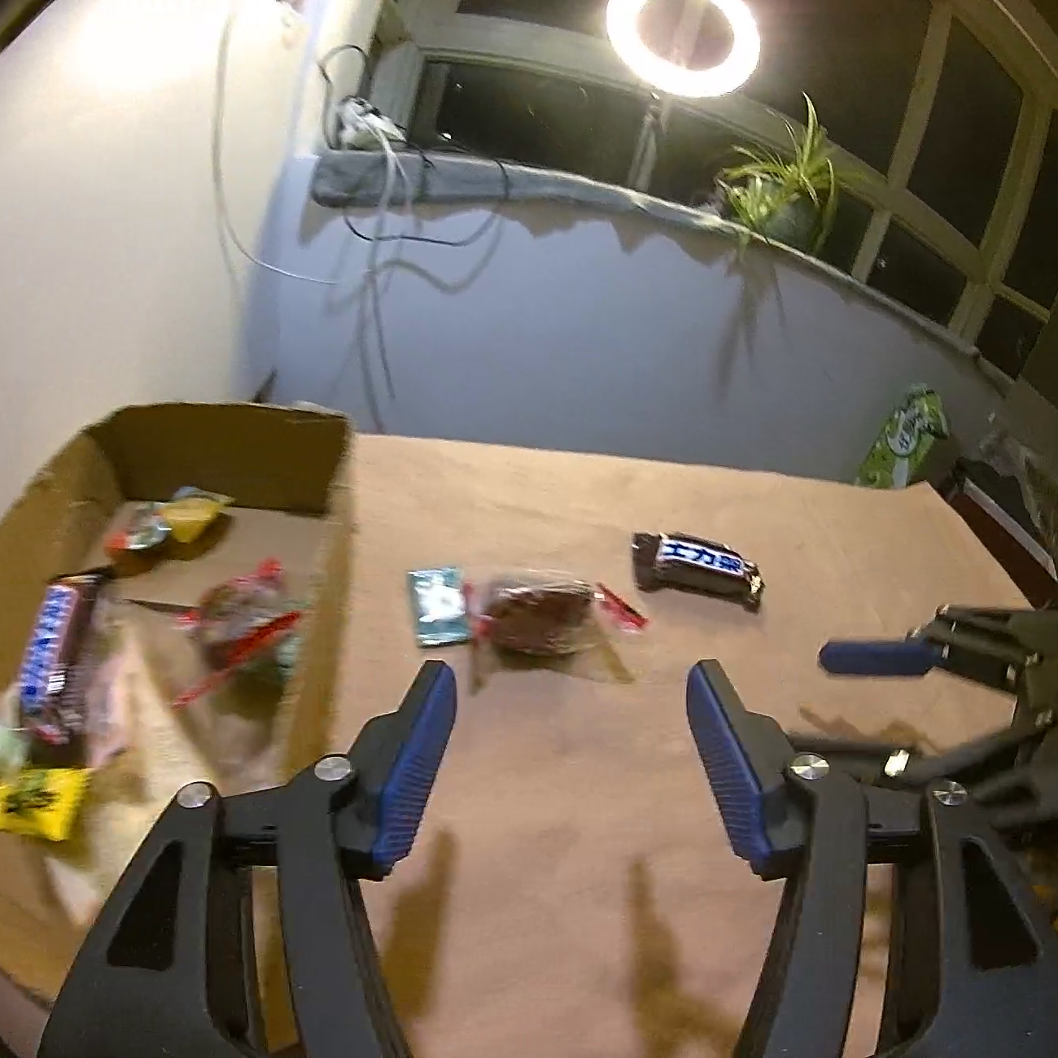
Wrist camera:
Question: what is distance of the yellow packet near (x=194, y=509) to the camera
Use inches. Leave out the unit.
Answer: 7.8

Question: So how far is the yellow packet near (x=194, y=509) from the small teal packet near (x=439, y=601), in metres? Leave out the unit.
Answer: 0.136

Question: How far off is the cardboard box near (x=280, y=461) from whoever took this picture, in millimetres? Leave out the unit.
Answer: 227

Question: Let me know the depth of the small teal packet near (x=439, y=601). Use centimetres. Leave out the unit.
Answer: 23.0

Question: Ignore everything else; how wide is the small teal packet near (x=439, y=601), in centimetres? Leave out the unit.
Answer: 2.5

